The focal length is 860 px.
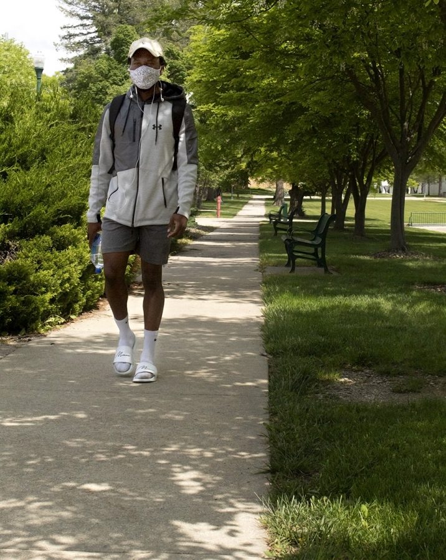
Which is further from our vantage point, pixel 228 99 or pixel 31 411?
pixel 228 99

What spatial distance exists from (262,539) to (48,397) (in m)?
2.43

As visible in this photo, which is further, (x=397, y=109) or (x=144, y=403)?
(x=397, y=109)

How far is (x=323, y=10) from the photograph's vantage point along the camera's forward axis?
37.7 feet

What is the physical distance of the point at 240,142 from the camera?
24.8 m

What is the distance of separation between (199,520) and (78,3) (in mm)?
70452

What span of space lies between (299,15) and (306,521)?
10.2 metres

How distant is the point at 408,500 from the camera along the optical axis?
359 centimetres

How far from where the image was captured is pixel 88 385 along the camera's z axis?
227 inches

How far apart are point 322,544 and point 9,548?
1.16 metres

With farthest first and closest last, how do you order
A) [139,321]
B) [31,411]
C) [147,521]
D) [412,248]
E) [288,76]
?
1. [412,248]
2. [288,76]
3. [139,321]
4. [31,411]
5. [147,521]

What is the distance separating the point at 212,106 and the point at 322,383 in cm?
1907

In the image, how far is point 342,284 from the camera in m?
12.2

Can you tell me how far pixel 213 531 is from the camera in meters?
3.39

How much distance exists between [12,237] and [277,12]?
8.41 metres

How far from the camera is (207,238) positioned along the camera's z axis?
26.3m

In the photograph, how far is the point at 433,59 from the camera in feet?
49.0

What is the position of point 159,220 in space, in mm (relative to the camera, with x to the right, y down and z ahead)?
(-423, -394, 5684)

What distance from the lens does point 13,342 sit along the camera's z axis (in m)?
7.40

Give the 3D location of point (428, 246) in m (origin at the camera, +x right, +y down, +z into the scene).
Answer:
(5.64, -0.92, 23.56)

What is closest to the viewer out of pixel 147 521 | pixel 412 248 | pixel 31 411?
pixel 147 521

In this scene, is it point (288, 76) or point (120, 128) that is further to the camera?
point (288, 76)

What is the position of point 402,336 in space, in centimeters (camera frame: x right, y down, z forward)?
(159, 51, 762)
